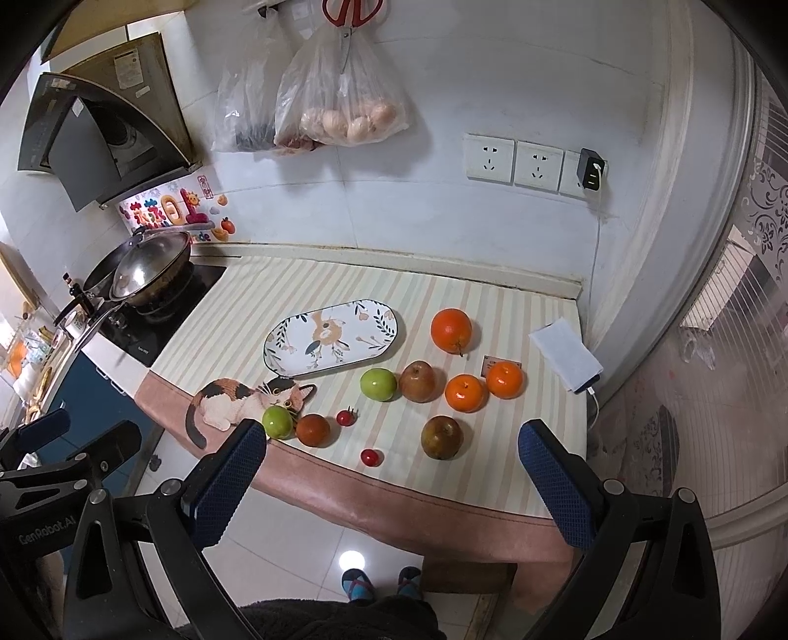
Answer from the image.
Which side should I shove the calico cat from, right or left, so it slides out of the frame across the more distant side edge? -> left
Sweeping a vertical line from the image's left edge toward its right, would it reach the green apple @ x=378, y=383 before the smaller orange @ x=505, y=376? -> yes
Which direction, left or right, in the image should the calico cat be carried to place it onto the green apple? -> right
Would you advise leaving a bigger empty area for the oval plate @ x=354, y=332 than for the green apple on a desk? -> yes
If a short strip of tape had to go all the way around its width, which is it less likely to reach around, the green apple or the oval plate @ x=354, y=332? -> the oval plate
